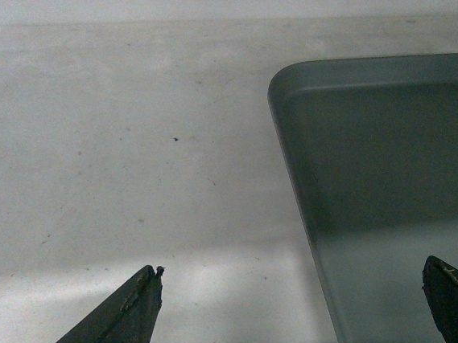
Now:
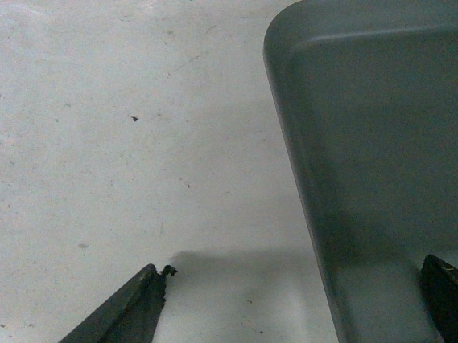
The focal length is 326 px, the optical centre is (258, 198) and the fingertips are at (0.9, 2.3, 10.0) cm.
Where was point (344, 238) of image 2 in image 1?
[322, 209]
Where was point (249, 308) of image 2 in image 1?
[257, 262]
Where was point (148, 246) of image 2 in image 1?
[186, 221]
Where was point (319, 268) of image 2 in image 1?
[305, 232]
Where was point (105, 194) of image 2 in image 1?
[155, 188]
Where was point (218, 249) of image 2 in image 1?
[235, 225]
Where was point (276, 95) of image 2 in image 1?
[276, 126]
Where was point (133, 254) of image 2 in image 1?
[175, 226]
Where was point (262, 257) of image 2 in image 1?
[267, 230]
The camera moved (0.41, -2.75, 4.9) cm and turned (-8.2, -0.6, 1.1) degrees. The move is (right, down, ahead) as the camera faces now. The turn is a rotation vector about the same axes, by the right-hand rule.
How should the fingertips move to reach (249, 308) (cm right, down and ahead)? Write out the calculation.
Same point in image 1: (257, 262)
Lens distortion: small
Corrected for the turn = (257, 262) rotated by (8.2, 0.6, -1.1) degrees = (261, 215)
Parallax in y = 215 - 308 = -93 px
Pixels from centre = 215 - 198 = 17 px
Depth = (focal length * move down - pixels from centre * move ahead) / parallax = (326 * (-2.75) - 17 * 4.9) / (-93) = (-896.5 - 83.3) / (-93) = -979.8 / (-93) = 10.5 cm
Right of the camera = (x - centre x) * depth / focal length = (249 - 258) * 10.5 / 326 = -0.3 cm
Down from the camera = (y - centre y) * depth / focal length = (308 - 198) * 10.5 / 326 = 3.5 cm
From the fingertips = (right, down, depth) - fingertips = (-0.3, 3.5, 10.5) - (0.9, 2.3, 10.0) = (-1.2, 1.2, 0.5) cm
Would the fingertips close on that exact spot? maybe
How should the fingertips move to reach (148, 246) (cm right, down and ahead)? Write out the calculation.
Same point in image 1: (186, 221)
Lens distortion: small
Corrected for the turn = (186, 221) rotated by (8.2, 0.6, -1.1) degrees = (190, 176)
Parallax in y = 176 - 246 = -70 px
Pixels from centre = 176 - 198 = -22 px
Depth = (focal length * move down - pixels from centre * move ahead) / parallax = (326 * (-2.75) - (-22) * 4.9) / (-70) = (-896.5 - (-107.8)) / (-70) = -788.7 / (-70) = 11.3 cm
Right of the camera = (x - centre x) * depth / focal length = (148 - 258) * 11.3 / 326 = -3.8 cm
Down from the camera = (y - centre y) * depth / focal length = (246 - 198) * 11.3 / 326 = 1.7 cm
From the fingertips = (right, down, depth) - fingertips = (-3.8, 1.7, 11.3) - (0.9, 2.3, 10.0) = (-4.7, -0.6, 1.3) cm
Would the fingertips close on that exact spot? maybe
